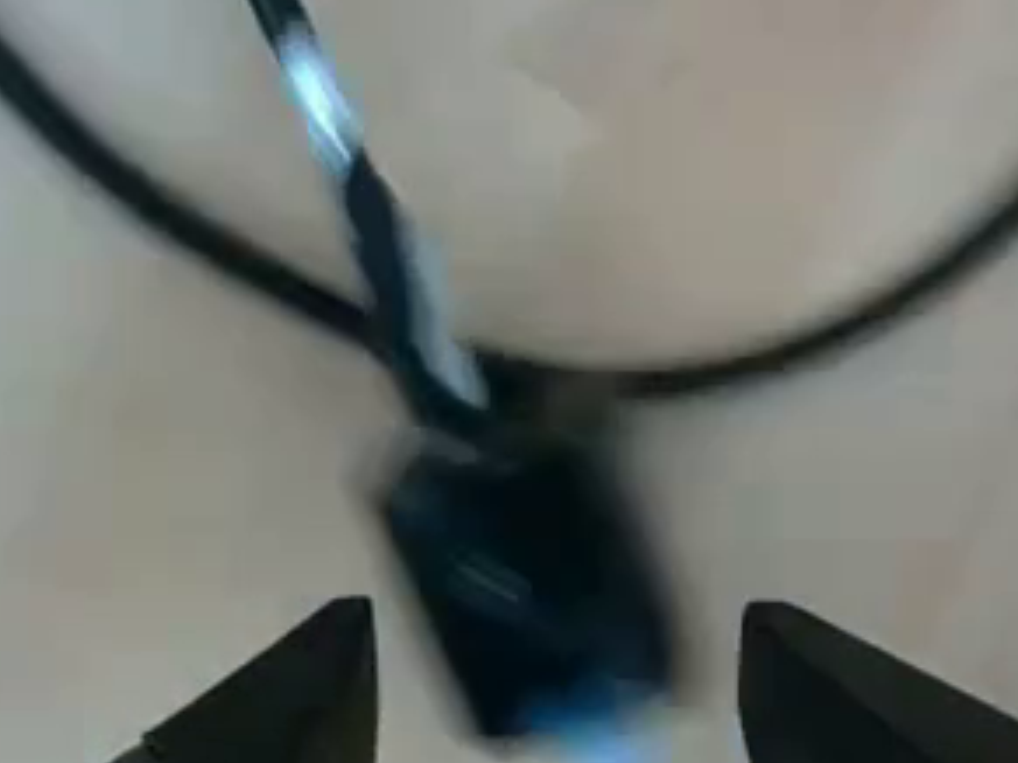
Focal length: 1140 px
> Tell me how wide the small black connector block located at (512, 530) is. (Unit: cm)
3cm
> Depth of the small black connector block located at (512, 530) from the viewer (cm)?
15cm
